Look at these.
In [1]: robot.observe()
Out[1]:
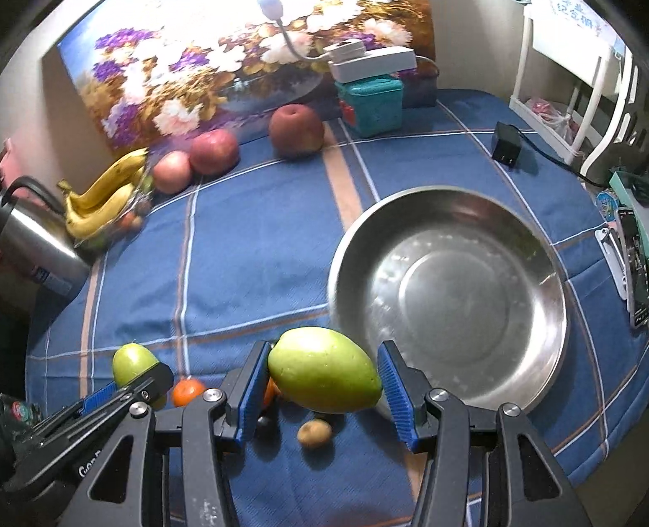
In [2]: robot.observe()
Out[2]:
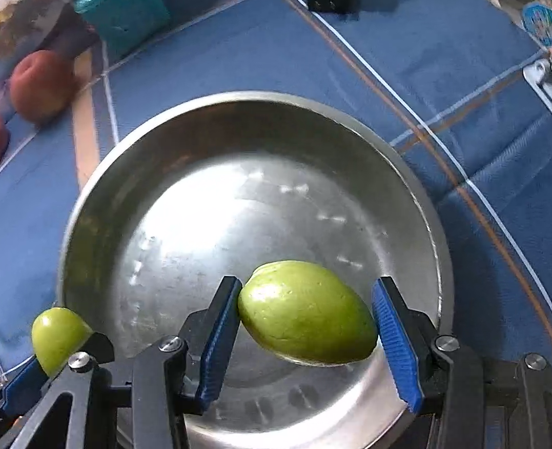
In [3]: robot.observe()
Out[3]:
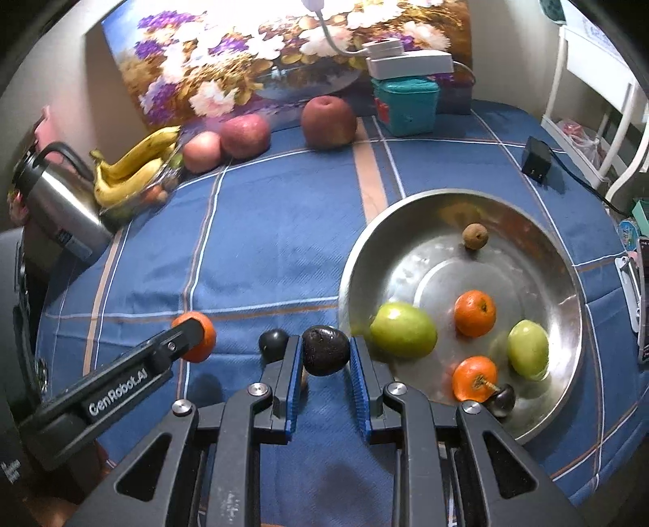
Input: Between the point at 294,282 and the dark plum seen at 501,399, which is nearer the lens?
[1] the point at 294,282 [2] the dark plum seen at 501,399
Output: 2
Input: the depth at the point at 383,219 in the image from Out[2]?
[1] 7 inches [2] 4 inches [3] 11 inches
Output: 1
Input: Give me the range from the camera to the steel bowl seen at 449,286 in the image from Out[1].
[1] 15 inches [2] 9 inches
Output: 2
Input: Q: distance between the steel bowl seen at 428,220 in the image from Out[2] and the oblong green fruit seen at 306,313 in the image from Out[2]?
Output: 3 inches
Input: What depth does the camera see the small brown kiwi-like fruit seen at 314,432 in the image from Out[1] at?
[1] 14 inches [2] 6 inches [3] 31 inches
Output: 2
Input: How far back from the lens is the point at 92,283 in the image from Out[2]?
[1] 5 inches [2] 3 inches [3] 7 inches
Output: 3
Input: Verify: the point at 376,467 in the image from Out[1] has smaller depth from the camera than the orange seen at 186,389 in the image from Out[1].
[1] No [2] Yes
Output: 2
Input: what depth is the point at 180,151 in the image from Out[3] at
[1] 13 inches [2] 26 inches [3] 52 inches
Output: 1
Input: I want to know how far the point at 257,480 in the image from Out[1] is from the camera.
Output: 6 inches
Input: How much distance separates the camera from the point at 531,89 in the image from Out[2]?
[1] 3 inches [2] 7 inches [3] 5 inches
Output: 2
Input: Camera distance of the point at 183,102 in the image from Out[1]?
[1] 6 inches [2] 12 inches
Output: 2
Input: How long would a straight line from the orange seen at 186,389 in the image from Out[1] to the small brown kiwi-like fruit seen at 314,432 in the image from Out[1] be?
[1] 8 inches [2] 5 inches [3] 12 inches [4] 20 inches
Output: 2
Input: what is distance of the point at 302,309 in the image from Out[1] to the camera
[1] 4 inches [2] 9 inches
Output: 2
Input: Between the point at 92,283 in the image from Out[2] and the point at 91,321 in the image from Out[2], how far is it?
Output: 1 inch
